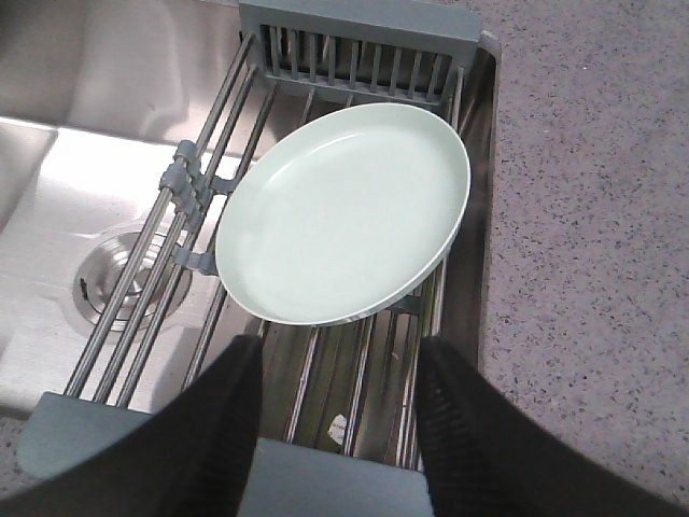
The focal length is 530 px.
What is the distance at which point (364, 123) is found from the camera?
0.394 m

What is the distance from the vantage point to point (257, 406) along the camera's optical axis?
0.109 metres

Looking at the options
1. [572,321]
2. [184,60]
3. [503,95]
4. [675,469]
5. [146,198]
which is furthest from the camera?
[146,198]

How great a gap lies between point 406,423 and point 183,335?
0.259m

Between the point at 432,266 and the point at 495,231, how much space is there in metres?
0.050

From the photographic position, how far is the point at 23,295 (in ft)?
1.517

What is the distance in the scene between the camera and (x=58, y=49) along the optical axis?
49.0 centimetres

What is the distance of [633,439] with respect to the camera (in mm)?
254

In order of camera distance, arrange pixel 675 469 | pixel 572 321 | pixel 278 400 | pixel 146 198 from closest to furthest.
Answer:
pixel 675 469
pixel 572 321
pixel 278 400
pixel 146 198

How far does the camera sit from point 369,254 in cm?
33.8

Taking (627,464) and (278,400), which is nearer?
(627,464)

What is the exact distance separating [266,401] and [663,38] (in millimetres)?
407

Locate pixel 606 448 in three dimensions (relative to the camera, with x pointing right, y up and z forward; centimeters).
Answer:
(12.2, -9.7, 25.1)

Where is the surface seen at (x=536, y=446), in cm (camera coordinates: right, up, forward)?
(2.7, -2.9, 7.6)

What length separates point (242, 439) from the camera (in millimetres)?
97

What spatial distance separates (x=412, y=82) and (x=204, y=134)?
17.9 centimetres

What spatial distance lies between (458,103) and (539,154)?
0.287 feet

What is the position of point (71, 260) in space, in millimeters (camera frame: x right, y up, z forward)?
(-248, -17, 484)

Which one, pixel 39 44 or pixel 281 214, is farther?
pixel 39 44

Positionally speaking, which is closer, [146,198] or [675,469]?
[675,469]

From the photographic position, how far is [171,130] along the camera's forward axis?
20.81 inches

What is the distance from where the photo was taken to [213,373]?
0.311 feet

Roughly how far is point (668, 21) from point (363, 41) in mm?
250
